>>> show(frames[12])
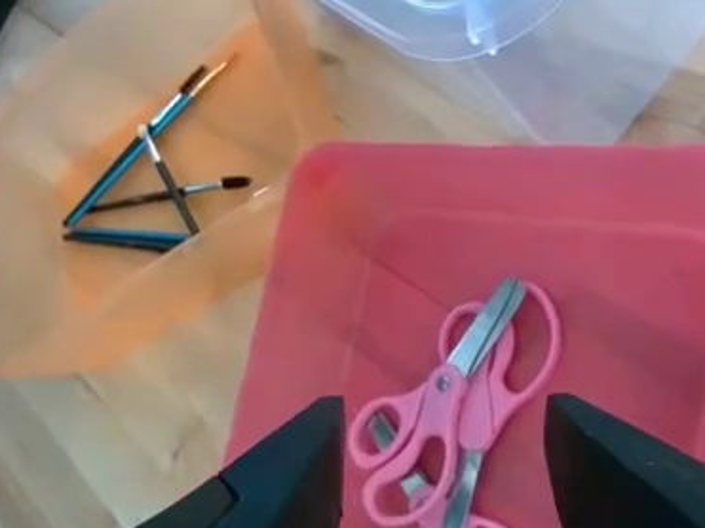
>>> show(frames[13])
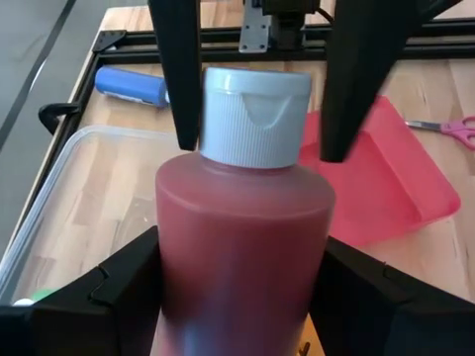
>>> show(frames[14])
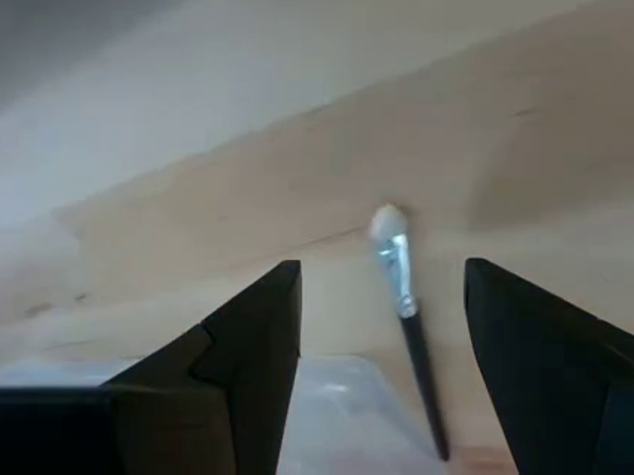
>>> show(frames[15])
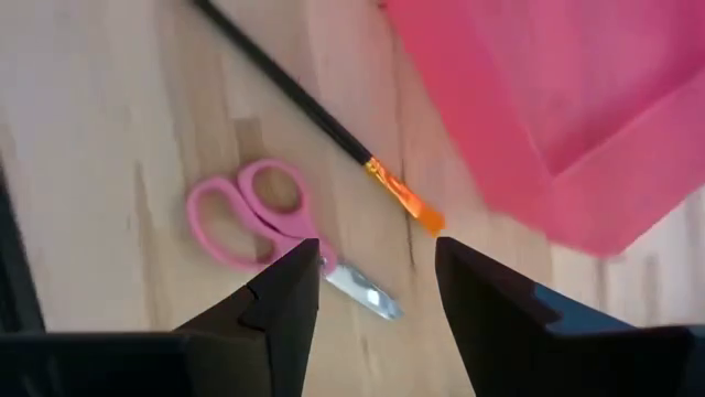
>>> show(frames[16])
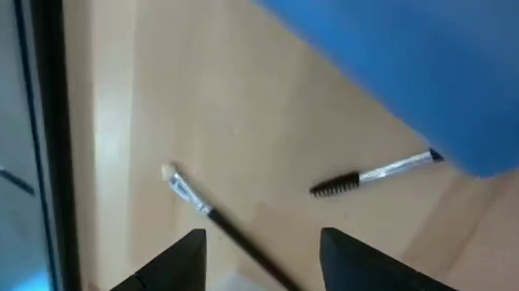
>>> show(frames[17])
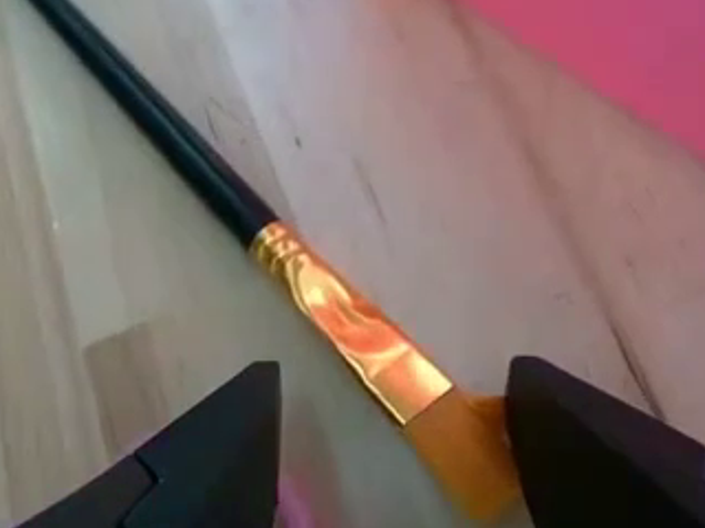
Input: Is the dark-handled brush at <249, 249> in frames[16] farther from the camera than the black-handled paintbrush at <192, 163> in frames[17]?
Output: Yes
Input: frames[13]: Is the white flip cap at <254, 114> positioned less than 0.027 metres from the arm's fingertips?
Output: No
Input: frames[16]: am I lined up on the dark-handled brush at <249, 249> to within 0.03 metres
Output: No
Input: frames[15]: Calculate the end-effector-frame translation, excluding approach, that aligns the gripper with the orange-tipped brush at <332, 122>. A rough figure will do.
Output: 0.02 metres to the left / 0.03 metres up
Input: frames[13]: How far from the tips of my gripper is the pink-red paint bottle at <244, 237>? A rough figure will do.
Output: 0.04 metres
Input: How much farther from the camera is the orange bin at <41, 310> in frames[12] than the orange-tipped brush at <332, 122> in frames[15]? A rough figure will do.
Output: 0.23 metres
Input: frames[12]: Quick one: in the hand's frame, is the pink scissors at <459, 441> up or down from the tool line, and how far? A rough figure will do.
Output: 0.09 metres down
